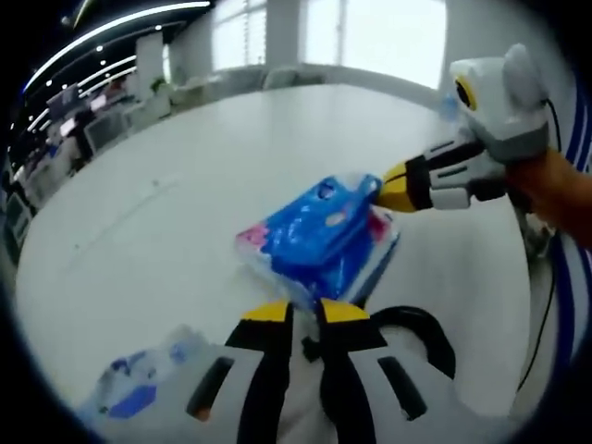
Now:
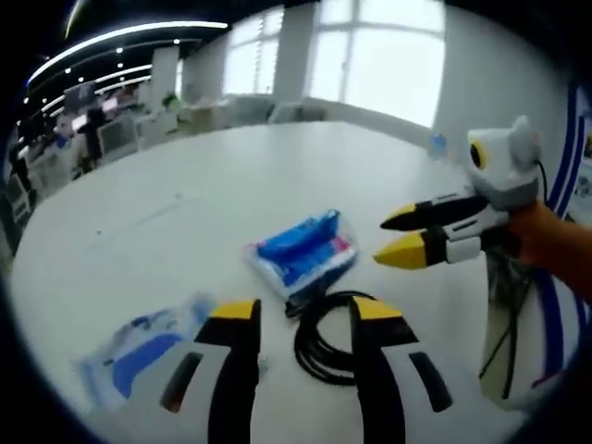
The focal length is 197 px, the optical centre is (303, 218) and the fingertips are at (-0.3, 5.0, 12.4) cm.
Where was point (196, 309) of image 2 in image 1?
[176, 352]
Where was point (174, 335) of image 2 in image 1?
[157, 386]
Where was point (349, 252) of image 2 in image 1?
[390, 238]
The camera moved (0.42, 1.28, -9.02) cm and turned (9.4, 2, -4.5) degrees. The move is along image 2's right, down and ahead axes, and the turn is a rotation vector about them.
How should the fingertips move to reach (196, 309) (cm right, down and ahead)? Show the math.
Match in image 1: (176, 352)
Lens distortion: too large to triangulate
Depth ≈ 16.6 cm
Right of the camera ≈ -11.1 cm
Down from the camera ≈ 9.5 cm
Offset = (right, down, depth) - fingertips = (-11.1, 9.5, 16.6) - (-0.3, 5.0, 12.4) = (-10.8, 4.5, 4.2) cm
Would closing now pinch that exact spot? no
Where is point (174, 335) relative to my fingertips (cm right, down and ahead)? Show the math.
Match in image 1: (157, 386)
Lens distortion: too large to triangulate
Depth ≈ 13.7 cm
Right of the camera ≈ -12.8 cm
Down from the camera ≈ 11.6 cm
Offset = (right, down, depth) - fingertips = (-12.8, 11.6, 13.7) - (-0.3, 5.0, 12.4) = (-12.5, 6.6, 1.3) cm
Would closing now pinch that exact spot? no
